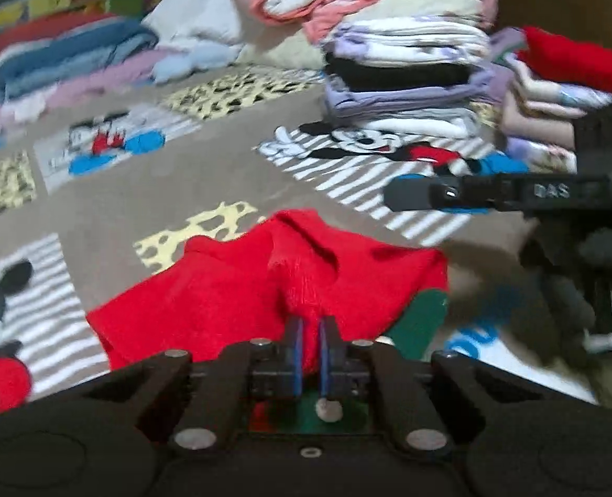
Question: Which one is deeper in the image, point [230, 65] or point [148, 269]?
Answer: point [230, 65]

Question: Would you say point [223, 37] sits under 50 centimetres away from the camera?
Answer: no

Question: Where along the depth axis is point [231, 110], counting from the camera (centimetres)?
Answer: roughly 69.9 centimetres

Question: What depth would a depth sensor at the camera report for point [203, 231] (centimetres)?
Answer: roughly 41.2 centimetres

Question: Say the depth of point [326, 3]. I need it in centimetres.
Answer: roughly 82.3 centimetres

